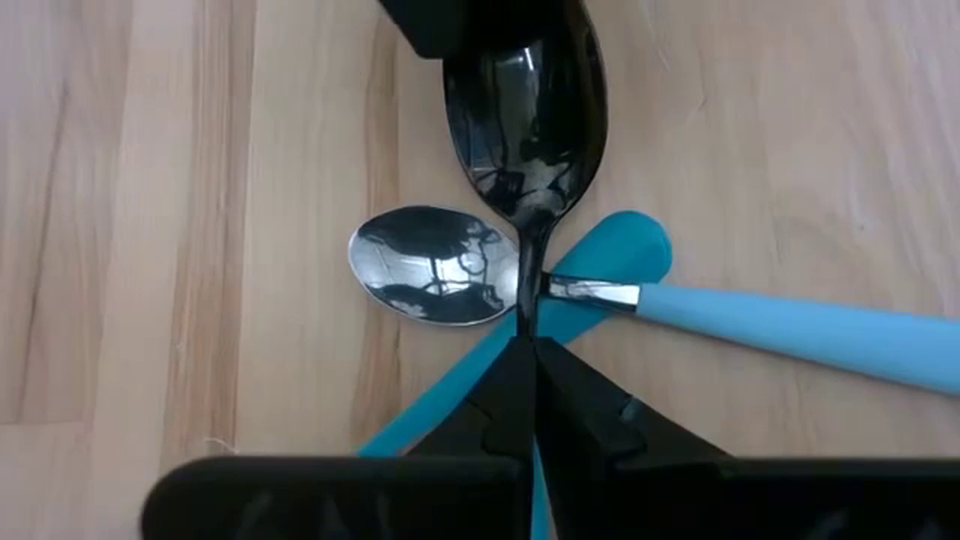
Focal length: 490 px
**On a round trip from its current spot to the tangled blue-handled utensils near <780, 318> and back, does the gripper's outbound leg head left in the camera view?
1: yes 2: no**
2

**If this photo were printed on clear film and viewed from the front, would the tangled blue-handled utensils near <780, 318> be on the left or right of the black spoon near <525, 105>?
1: left 2: right**
2

